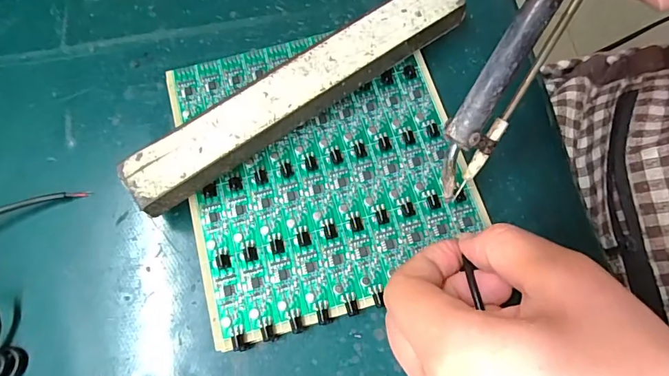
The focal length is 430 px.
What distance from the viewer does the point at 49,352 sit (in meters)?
0.205

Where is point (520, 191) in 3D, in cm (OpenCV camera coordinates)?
(9.8, 0.2, 22.5)

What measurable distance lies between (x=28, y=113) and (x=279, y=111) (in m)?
0.152

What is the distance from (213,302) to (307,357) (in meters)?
0.051

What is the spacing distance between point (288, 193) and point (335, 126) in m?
0.045

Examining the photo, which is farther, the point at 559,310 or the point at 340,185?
the point at 340,185

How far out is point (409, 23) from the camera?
0.745 ft

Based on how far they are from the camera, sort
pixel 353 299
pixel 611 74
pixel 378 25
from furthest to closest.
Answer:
pixel 611 74 → pixel 378 25 → pixel 353 299

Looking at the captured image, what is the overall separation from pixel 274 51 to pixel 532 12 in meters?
0.138

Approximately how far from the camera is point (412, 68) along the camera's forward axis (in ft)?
0.792

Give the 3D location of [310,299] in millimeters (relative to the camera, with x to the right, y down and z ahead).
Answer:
(-11, 53, 202)

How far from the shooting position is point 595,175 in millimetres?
294

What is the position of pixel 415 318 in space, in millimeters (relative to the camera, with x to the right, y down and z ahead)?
(28, 46, 151)

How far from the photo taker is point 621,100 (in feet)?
0.990

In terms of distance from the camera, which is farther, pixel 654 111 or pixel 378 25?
pixel 654 111

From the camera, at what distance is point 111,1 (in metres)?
0.269

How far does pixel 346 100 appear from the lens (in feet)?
0.774

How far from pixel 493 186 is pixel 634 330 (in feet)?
0.353

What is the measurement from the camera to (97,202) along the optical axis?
228 mm

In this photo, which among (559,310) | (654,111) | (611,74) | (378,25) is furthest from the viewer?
(611,74)

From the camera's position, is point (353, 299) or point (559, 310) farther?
point (353, 299)

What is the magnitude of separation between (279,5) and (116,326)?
0.202 metres

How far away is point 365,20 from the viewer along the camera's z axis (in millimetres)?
227
